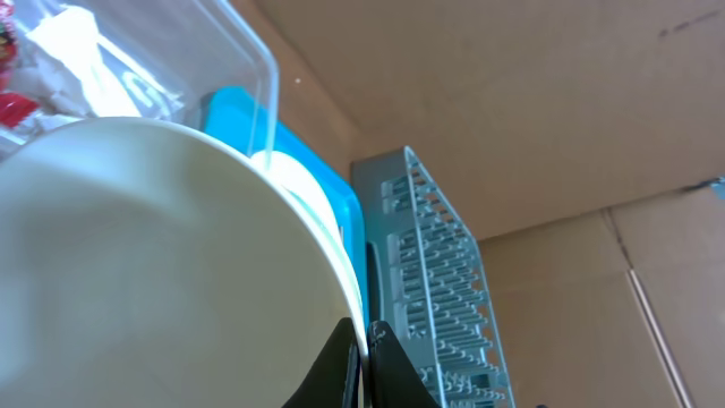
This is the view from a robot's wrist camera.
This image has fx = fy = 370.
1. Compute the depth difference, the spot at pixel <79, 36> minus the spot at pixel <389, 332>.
Roughly 11.2 centimeters farther from the camera.
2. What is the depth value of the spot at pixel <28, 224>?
That's 10.4 centimeters.
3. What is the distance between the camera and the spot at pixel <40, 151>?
Close to 9.7 centimeters.
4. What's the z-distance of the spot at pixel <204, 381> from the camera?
The depth is 12.1 centimeters.
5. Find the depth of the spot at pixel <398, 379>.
The camera is 6.3 centimeters from the spot at pixel <398, 379>.
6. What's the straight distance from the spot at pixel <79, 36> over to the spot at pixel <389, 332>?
Roughly 22.8 centimeters in a straight line.
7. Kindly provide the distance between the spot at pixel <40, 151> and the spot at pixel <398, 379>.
About 10.7 centimeters.
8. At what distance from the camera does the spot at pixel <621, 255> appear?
Around 102.4 centimeters.
